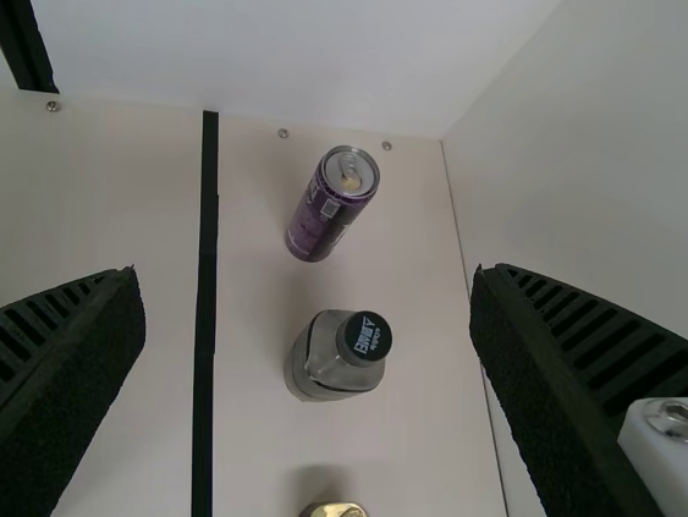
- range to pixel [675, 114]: 359 mm
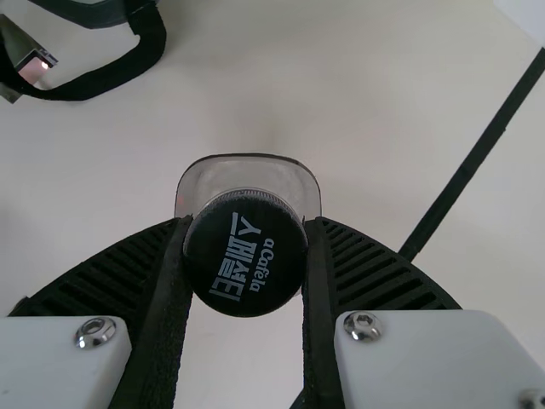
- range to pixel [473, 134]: 373 mm
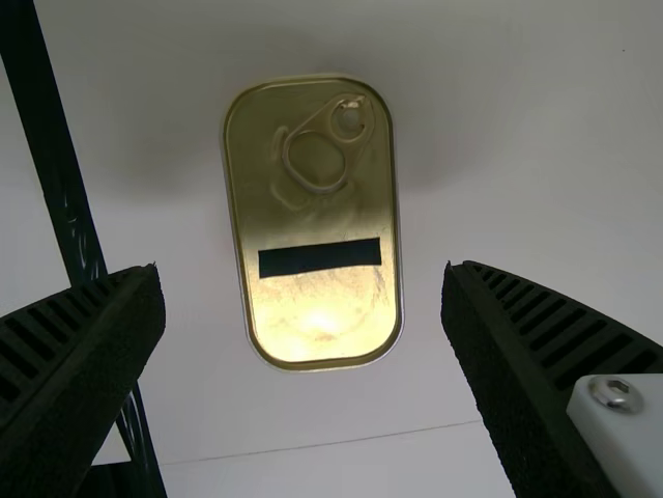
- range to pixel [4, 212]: 178 mm
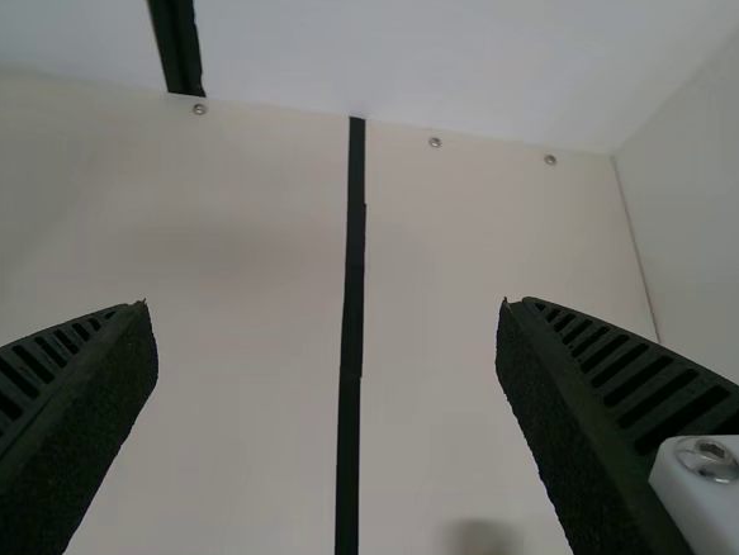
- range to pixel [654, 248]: 529 mm
